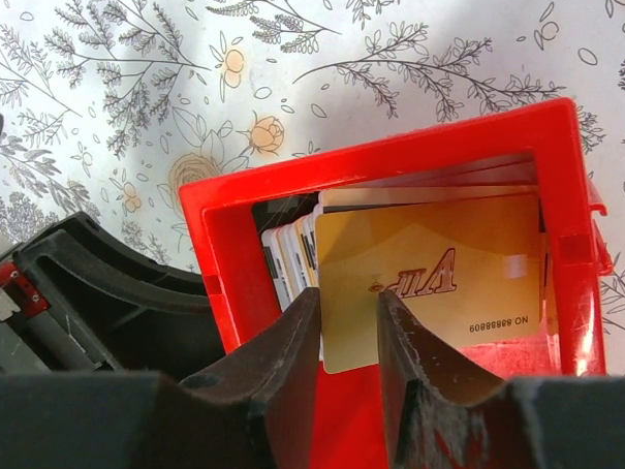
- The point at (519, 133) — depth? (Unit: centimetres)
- 10.2 centimeters or so.
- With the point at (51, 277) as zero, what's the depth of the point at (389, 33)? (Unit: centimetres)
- About 2.7 centimeters.
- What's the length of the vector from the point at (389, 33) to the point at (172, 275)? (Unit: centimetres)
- approx 14.2 centimeters
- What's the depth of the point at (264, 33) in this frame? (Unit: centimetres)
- Around 20.8 centimeters.
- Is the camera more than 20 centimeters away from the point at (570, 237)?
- nope
